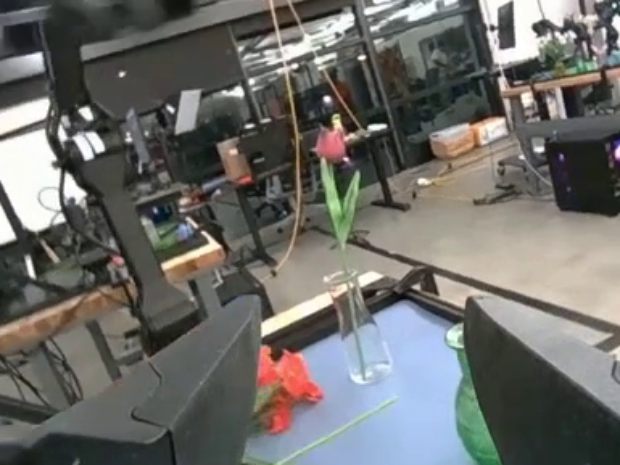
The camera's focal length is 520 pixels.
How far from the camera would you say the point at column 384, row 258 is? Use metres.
3.683 metres
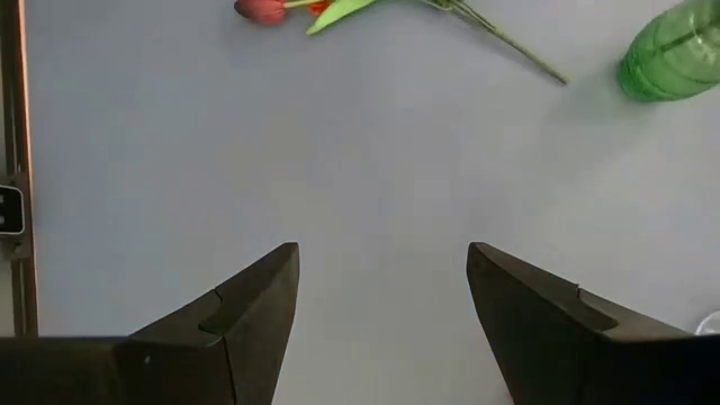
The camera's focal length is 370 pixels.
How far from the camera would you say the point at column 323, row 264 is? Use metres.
0.320 metres
